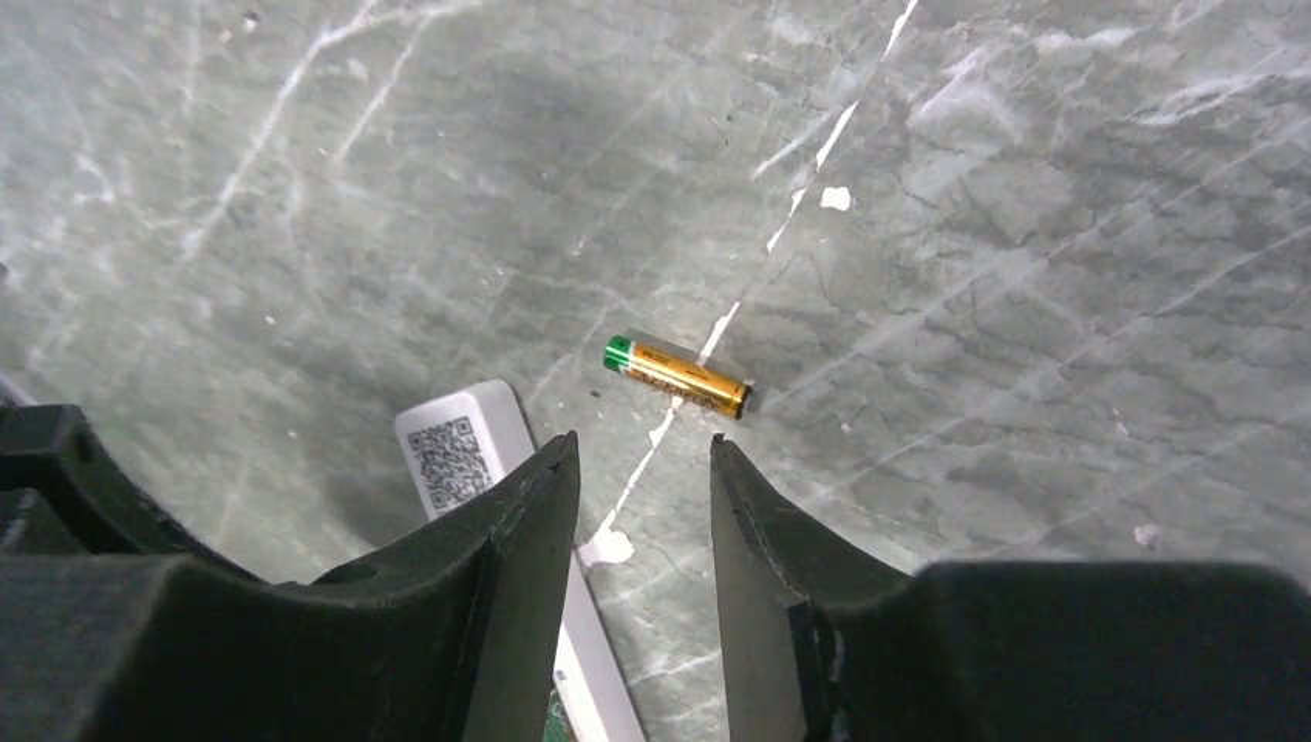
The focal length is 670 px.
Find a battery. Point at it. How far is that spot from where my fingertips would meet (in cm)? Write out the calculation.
Where the fingertips would meet: pixel (641, 452), depth ~ 14.9 cm
Battery: pixel (681, 377), depth ~ 18.5 cm
Forward = object depth - fingertip depth = 18.5 - 14.9 = 3.6 cm
Right of the fingertips ~ 0.9 cm
Down from the fingertips ~ -1.6 cm
Distance = sqrt(forward**2 + right**2 + down**2) = sqrt(3.6**2 + 0.9**2 + (-1.6)**2) = 4.0 cm
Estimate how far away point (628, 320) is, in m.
0.198
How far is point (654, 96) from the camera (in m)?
0.182
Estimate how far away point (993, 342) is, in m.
0.165
